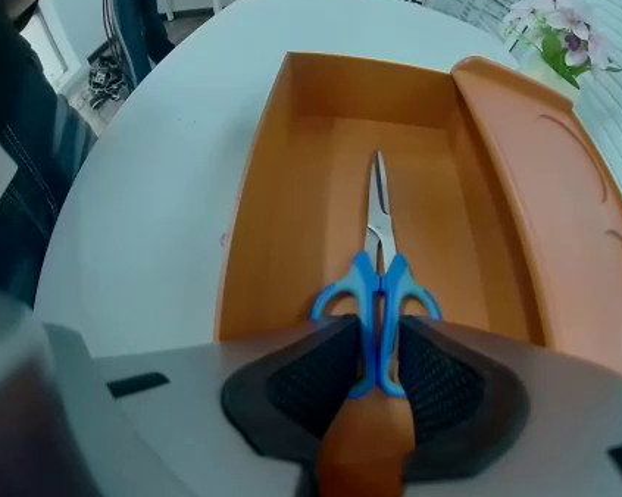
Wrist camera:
Query: Which one is closer up, pixel column 541, row 133 or pixel column 218, row 55? Tell me briefly.
Result: The nearer one is pixel column 541, row 133.
Query: How far is the single container at column 288, row 191 from where the picture was taken? Tell me briefly.
Result: I'd say 15.6 cm.
Query: Quick one: depth of pixel column 494, row 137? Tell me briefly.
Result: That's 9.3 cm.
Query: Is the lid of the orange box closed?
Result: No, it is open.
Query: How much farther from the viewer is pixel column 199, row 36 than pixel column 224, row 127? Tell me briefly.
Result: 6.3 cm more distance.
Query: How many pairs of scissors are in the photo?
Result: There is one pair of scissors.
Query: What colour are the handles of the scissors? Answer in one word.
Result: Blue
